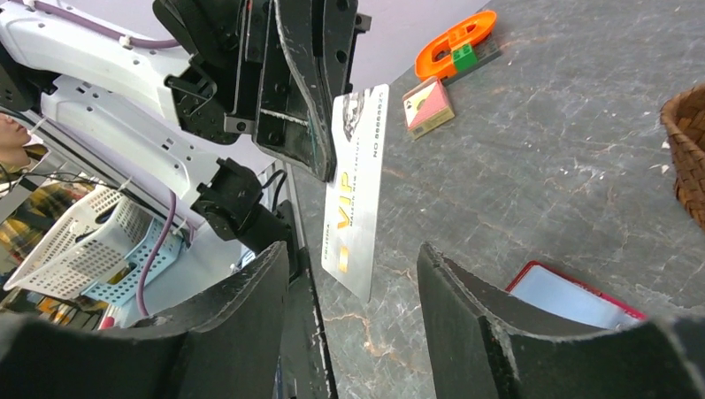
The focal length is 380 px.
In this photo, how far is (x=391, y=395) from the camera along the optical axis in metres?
0.310

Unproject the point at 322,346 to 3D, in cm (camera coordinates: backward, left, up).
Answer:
(-39.5, 3.1, -15.3)

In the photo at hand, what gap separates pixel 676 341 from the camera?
3.3 centimetres

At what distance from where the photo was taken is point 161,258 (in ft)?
2.672

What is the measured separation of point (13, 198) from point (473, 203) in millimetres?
856

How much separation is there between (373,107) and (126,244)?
0.782 m

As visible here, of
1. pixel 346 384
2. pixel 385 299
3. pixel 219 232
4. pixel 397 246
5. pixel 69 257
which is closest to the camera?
pixel 346 384

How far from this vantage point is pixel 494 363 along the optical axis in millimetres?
66

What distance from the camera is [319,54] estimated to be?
0.217 meters

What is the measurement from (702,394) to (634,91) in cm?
42.3

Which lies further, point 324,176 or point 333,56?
point 333,56

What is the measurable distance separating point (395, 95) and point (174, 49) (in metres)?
0.409

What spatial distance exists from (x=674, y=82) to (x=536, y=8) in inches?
12.03

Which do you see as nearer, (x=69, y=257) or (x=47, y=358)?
(x=47, y=358)

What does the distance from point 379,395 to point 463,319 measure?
0.270 m

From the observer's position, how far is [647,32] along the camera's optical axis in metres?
0.398

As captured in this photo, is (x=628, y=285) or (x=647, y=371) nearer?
(x=647, y=371)

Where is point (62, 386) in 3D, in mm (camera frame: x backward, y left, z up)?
(-40, 30, -19)

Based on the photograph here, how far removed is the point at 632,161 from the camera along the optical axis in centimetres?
31.2

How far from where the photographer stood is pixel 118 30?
36.4 centimetres

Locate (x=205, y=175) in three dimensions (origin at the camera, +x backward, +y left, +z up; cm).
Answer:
(-48.4, 18.5, 3.0)

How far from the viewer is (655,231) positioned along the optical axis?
0.265 m

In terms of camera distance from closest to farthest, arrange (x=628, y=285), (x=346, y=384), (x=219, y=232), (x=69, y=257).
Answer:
1. (x=628, y=285)
2. (x=346, y=384)
3. (x=219, y=232)
4. (x=69, y=257)
